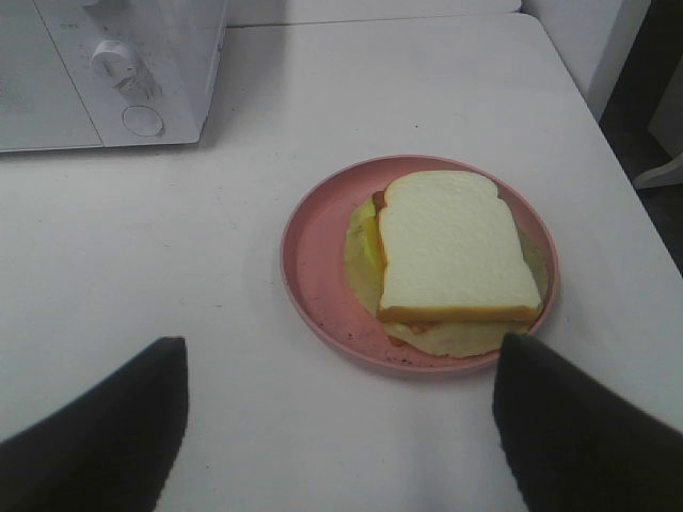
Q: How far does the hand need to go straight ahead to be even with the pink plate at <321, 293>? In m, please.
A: 0.266
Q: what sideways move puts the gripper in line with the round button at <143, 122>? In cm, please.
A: left: 17.5
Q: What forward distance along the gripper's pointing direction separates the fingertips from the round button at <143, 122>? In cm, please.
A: 40.5
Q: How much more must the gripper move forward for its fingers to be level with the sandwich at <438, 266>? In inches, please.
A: 9.2
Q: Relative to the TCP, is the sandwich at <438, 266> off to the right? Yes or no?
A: yes
